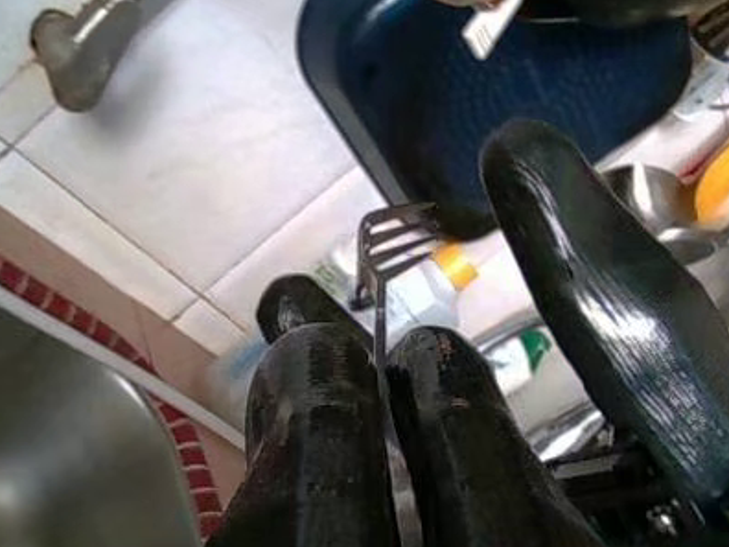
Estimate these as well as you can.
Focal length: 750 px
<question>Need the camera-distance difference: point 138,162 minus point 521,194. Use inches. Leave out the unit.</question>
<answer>14.4</answer>
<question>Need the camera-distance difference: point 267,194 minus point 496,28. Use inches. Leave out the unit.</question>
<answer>9.0</answer>
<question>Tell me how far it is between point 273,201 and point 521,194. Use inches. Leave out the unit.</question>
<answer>17.7</answer>
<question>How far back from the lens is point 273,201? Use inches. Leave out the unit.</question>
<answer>22.6</answer>
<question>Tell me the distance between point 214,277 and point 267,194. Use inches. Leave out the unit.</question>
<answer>3.2</answer>
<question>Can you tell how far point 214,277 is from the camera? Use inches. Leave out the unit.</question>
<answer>23.2</answer>
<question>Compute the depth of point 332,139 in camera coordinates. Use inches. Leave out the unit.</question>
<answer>22.3</answer>
